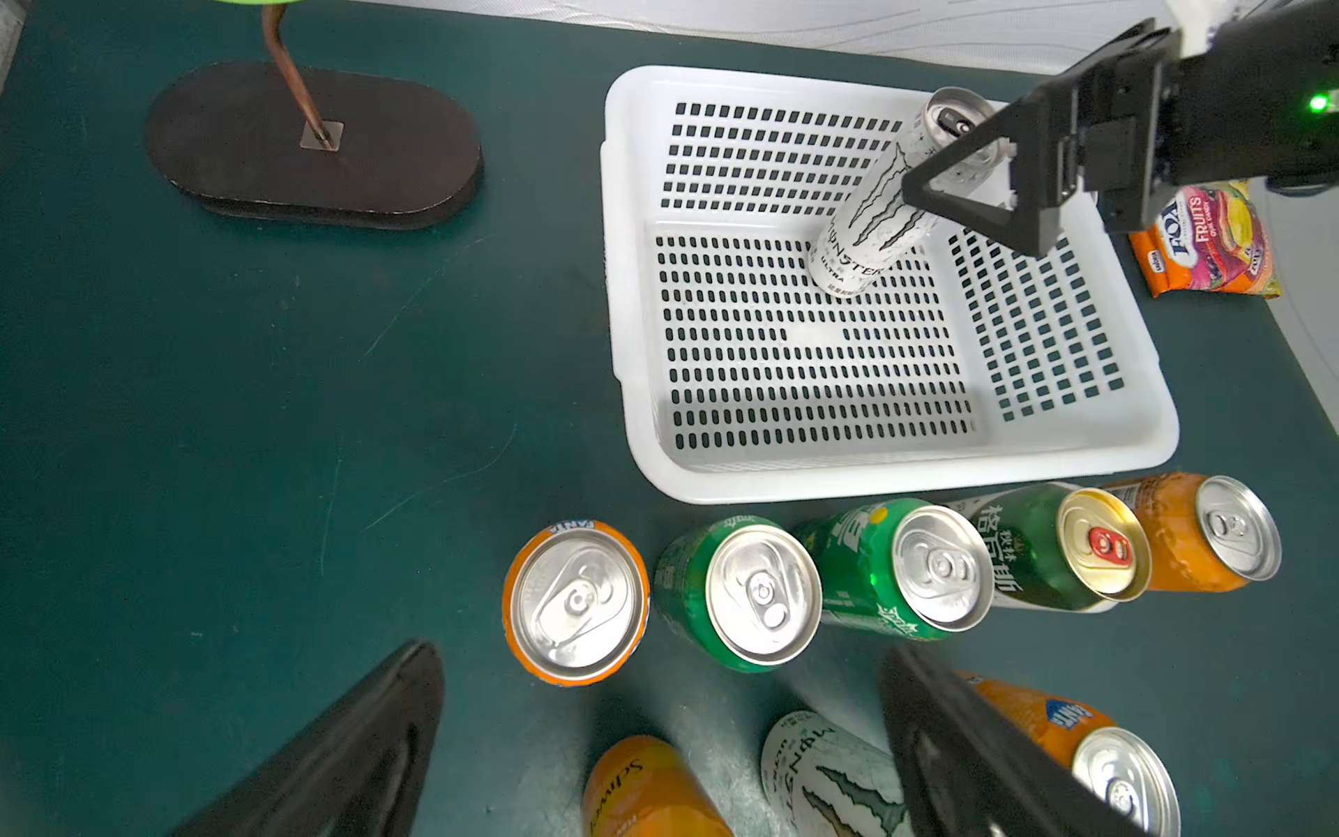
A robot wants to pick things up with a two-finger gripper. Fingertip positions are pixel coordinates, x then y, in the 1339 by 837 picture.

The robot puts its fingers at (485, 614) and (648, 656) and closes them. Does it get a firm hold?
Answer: Yes

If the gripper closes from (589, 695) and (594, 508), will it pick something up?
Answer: Yes

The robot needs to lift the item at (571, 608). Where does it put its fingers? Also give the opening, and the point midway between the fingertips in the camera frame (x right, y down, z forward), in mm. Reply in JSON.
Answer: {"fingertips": [[485, 600], [662, 594]], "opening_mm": 81, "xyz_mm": [-40, 83, 217]}

